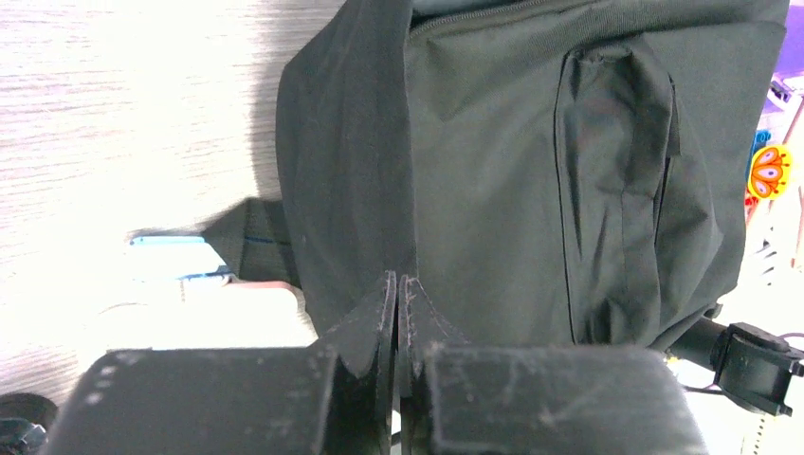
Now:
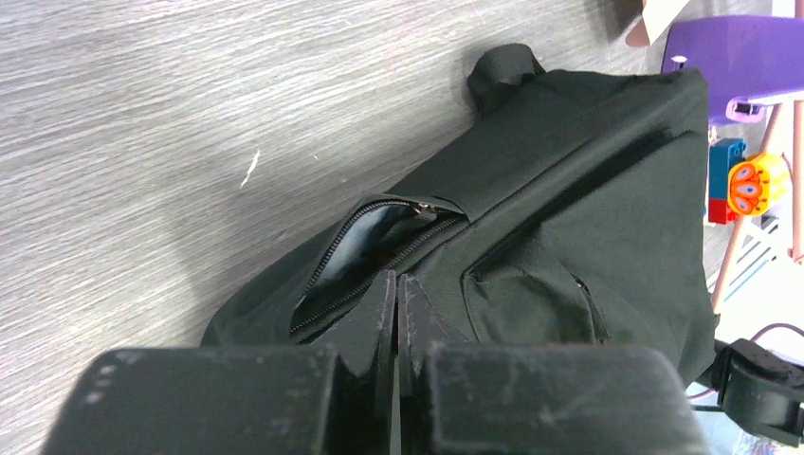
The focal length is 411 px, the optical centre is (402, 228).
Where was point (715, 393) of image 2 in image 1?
[713, 373]
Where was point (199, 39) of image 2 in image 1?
out of view
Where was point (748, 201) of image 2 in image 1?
[768, 184]
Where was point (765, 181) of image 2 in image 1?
[787, 164]
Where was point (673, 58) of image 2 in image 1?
hidden
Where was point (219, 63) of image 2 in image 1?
out of view
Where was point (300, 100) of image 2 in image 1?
out of view
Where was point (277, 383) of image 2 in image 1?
on the gripper
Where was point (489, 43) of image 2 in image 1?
out of view
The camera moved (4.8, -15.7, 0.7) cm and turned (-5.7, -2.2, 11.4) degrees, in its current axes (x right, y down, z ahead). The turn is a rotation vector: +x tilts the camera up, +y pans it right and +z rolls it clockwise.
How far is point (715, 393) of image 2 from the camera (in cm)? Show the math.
Match in image 1: (713, 373)
Lens distortion: small
Without the rotation = (713, 373) rotated by (5.7, 2.2, -11.4) degrees = (750, 267)
Disparity in y = 267 - 393 = -126 px
Pixels from centre = 267 - 228 = 39 px
Depth = (focal length × move down - pixels from centre × move ahead) / disparity = (411 × (-15.7) - 39 × 0.7) / (-126) = (-6452.7 - 27.3) / (-126) = -6480 / (-126) = 51.4 cm
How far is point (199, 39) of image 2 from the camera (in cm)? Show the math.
Match in image 1: out of view, so can't triangulate
Depth by eye ≈ 22.5 cm
